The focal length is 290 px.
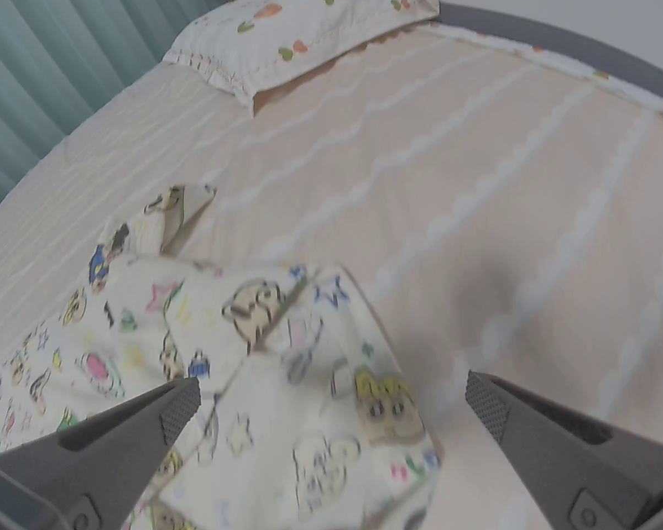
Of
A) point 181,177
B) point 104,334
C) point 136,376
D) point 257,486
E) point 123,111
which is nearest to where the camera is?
point 257,486

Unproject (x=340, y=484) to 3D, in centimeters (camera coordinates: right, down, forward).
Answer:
(0.5, 11.6, 13.1)

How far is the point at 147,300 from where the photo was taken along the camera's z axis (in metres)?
0.179

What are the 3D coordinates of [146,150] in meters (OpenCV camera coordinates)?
(-0.304, -0.182, 0.394)

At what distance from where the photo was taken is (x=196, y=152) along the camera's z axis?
1.094 feet

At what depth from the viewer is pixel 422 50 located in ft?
1.129

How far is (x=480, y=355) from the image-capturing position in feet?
0.493

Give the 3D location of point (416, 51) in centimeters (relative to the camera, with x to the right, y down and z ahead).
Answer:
(12.8, -31.2, 34.5)

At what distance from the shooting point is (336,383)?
0.493 feet

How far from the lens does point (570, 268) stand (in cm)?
15.7

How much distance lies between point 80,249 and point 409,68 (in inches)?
20.02

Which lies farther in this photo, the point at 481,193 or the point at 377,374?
the point at 481,193

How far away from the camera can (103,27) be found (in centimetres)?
76.8

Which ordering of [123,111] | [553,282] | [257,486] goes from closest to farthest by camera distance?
[257,486] → [553,282] → [123,111]

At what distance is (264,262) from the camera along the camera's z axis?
0.710ft

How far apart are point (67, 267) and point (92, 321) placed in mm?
160

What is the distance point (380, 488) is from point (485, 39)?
0.538 metres

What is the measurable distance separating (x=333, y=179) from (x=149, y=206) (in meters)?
0.171

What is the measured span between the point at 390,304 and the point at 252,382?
0.093m

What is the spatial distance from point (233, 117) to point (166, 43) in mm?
1241

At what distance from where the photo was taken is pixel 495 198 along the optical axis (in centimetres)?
19.8

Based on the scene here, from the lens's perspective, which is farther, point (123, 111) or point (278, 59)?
point (123, 111)
